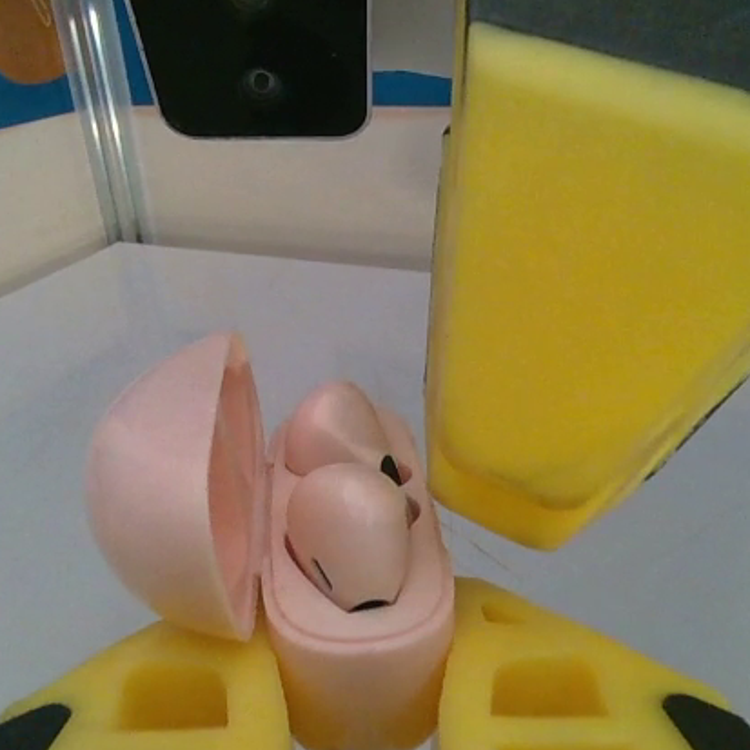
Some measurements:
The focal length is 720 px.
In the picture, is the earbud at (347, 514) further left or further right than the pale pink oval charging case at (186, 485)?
right
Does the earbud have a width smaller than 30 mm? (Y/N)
Y
